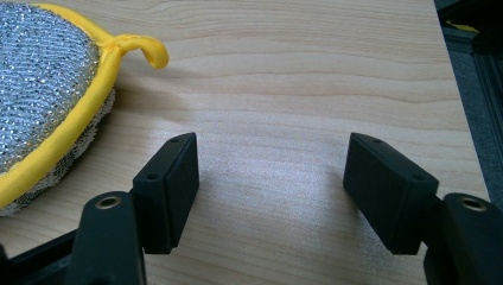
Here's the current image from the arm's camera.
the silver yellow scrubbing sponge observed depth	99 mm
